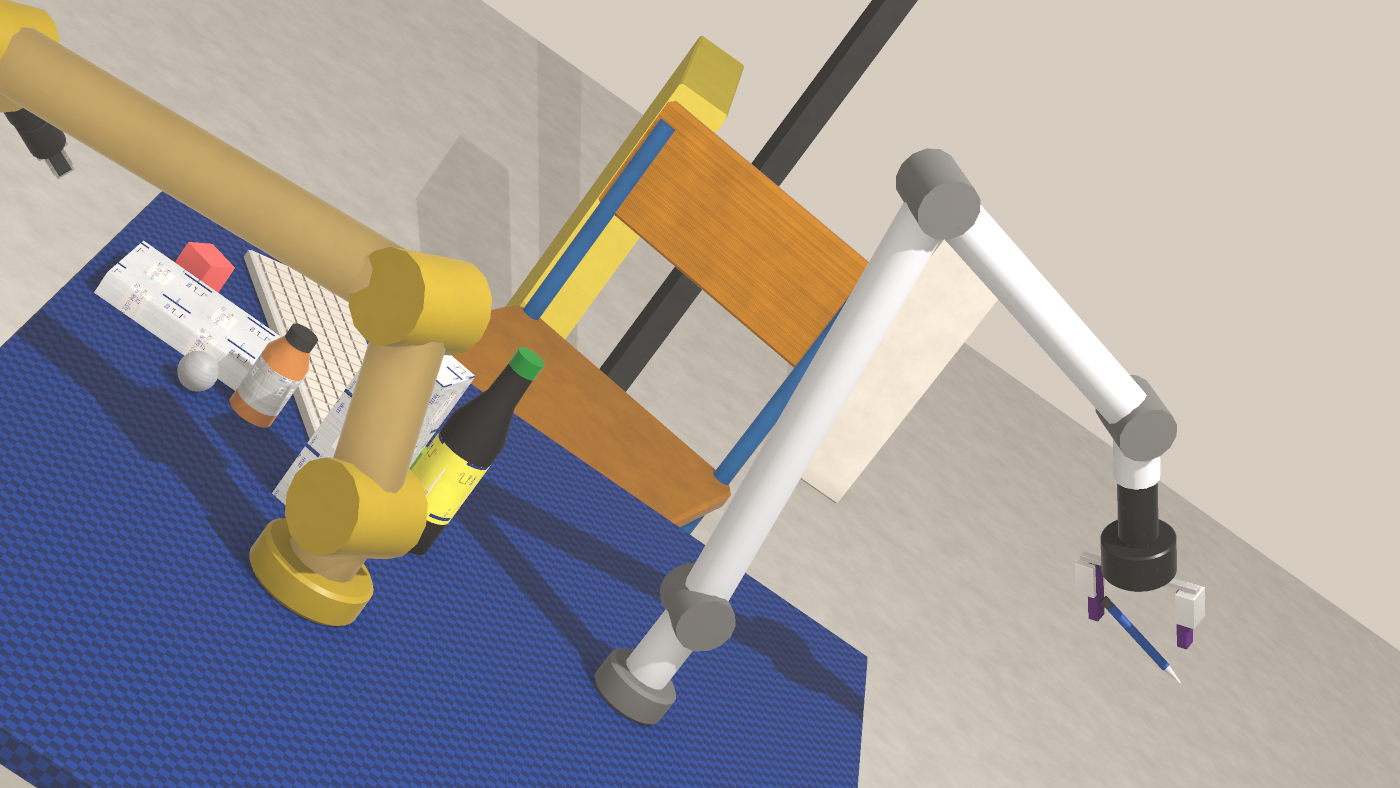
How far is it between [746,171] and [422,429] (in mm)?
1494

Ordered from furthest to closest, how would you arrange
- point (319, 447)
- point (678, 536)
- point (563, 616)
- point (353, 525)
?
point (678, 536), point (563, 616), point (319, 447), point (353, 525)

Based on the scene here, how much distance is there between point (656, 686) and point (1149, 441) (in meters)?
0.540

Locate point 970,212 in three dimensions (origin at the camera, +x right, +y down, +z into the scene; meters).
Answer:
(0.246, -0.165, 2.583)

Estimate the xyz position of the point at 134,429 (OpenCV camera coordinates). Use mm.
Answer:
(-527, 33, 2651)

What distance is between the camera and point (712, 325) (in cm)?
631.0

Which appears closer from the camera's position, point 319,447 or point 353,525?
point 353,525

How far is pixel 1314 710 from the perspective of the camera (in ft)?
22.126

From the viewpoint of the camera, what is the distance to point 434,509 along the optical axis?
2.776 metres

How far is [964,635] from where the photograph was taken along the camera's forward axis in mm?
5690

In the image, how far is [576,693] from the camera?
2.770m

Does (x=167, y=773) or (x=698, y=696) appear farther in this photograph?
(x=698, y=696)

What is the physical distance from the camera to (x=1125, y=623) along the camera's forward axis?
9.696ft

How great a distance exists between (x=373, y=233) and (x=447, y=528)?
447 mm

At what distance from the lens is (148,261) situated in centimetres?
290.7

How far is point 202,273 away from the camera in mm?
2965

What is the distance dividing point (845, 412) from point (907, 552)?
333 mm

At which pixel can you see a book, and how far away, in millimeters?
(185, 312), 2862 millimeters
